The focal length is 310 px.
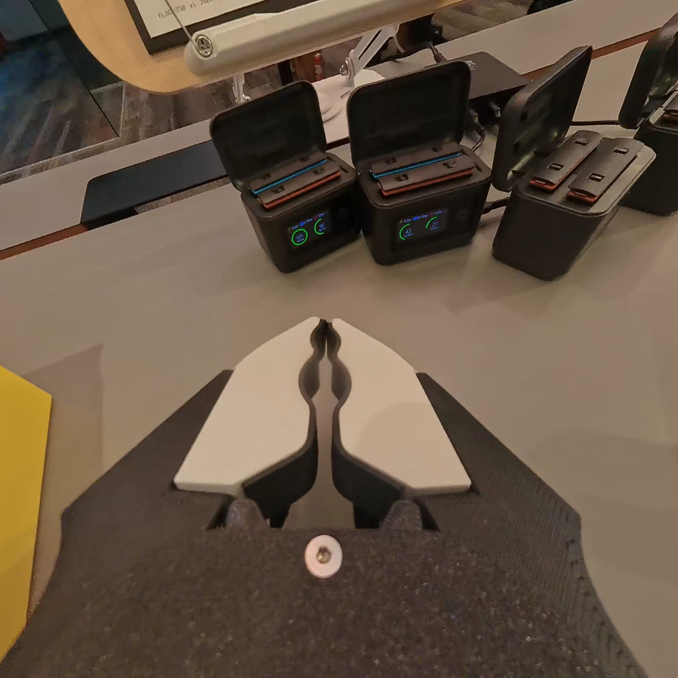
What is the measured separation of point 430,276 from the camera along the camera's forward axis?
21.6 cm

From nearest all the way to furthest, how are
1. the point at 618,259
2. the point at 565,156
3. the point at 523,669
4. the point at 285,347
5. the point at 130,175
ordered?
the point at 523,669, the point at 285,347, the point at 565,156, the point at 618,259, the point at 130,175

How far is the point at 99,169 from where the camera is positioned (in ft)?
1.223

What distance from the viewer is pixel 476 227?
0.216 metres

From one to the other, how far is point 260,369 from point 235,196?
26.9cm

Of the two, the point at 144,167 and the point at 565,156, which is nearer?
the point at 565,156

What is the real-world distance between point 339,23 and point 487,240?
193mm

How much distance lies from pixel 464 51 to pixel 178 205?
0.425 meters

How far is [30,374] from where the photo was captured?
20.9 centimetres

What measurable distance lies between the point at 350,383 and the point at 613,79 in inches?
18.04

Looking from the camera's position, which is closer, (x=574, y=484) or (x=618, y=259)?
(x=574, y=484)

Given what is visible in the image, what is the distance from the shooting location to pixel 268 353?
0.101 meters

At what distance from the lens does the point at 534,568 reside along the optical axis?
0.052m

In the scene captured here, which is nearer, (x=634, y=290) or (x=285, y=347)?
(x=285, y=347)

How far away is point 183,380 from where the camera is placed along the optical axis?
0.193 m

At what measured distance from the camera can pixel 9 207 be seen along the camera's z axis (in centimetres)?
34.8

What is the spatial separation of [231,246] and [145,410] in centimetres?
14.7

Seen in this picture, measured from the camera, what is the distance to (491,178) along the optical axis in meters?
0.181

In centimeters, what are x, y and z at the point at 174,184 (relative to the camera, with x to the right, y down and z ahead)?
(-17.9, -16.7, 32.9)

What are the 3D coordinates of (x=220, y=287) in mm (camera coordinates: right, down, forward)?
(-93, -39, 235)

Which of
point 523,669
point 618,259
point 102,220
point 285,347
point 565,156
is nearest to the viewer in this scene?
point 523,669

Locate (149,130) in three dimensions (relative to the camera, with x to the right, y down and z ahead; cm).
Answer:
(-133.9, -145.6, 213.5)

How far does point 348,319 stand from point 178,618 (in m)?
0.174
